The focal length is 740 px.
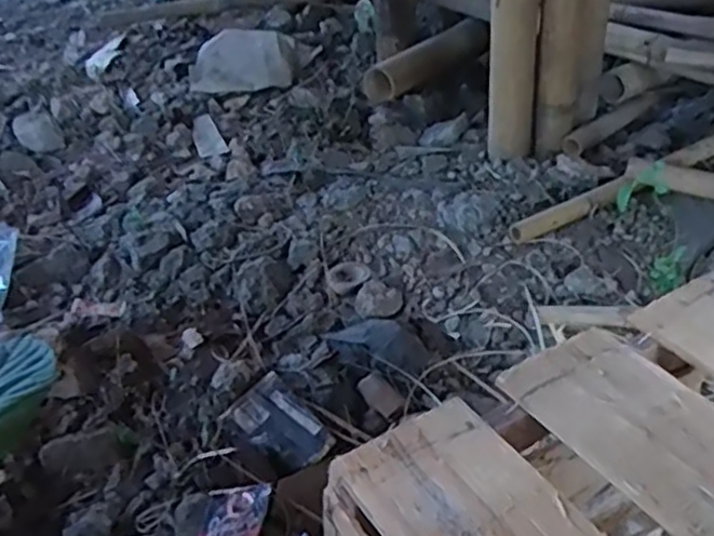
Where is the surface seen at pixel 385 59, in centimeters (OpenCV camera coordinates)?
(6.5, -47.7, 169.4)

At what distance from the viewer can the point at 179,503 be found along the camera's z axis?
2.888ft

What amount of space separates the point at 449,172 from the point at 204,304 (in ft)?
1.74

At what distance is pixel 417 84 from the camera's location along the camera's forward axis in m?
1.63

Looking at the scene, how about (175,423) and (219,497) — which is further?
(175,423)

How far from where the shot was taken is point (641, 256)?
1.19 m

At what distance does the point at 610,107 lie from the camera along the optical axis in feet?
4.84

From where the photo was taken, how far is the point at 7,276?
1.20 m

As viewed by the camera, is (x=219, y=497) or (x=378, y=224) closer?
(x=219, y=497)

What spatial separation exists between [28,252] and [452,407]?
3.394ft

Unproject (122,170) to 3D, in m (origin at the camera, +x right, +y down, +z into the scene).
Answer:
(-0.477, -0.199, 1.513)

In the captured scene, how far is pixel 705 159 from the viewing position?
132.5cm

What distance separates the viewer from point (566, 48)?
4.236 feet

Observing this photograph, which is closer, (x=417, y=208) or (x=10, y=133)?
(x=417, y=208)

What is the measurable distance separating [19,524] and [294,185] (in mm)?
751

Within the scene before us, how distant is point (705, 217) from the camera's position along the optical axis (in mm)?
1222

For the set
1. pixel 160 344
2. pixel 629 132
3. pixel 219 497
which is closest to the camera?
pixel 219 497

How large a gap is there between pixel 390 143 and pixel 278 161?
0.751 ft

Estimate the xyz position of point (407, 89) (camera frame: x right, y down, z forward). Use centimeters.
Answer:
(11.0, -38.8, 160.5)

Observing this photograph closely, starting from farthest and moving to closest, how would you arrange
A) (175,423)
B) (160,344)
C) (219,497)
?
1. (160,344)
2. (175,423)
3. (219,497)

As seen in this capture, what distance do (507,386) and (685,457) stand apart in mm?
110

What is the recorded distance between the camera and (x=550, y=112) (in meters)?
1.37

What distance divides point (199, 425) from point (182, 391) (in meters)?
0.08
